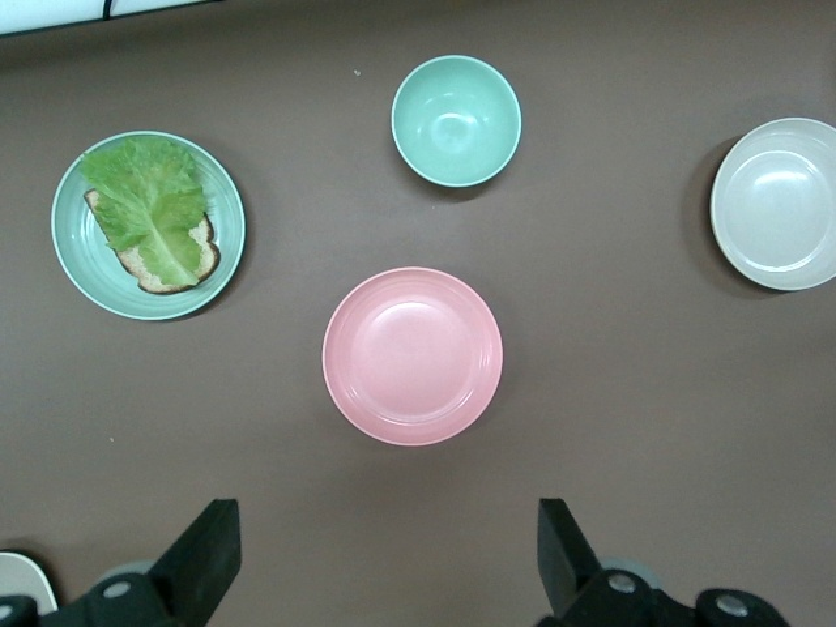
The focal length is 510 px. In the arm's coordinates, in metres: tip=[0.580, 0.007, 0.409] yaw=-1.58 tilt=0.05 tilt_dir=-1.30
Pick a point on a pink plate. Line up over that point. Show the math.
Pink plate: at (413, 342)
Where the gripper would land: (394, 348)
Gap right in the image ≈ 0.021 m
Gap up in the image ≈ 0.006 m
Image right, in the arm's axes = (cos(yaw), sin(yaw)) = (cos(-1.58), sin(-1.58)) = (-0.009, -1.000)
Image up, in the arm's axes = (-sin(yaw), cos(yaw)) = (1.000, -0.009)
Move = gap right × image right + gap up × image up = 0.021 × (-0.009, -1.000) + 0.006 × (1.000, -0.009) = (0.006, -0.021) m
Target = tip + move = (0.580, 0.007) + (0.006, -0.021) = (0.586, -0.014) m
Distance to move = √(0.006² + (-0.021)²) = 0.022 m
Lined up before moving (within 0.02 m)? 0.022 ≥ 0.02, so no
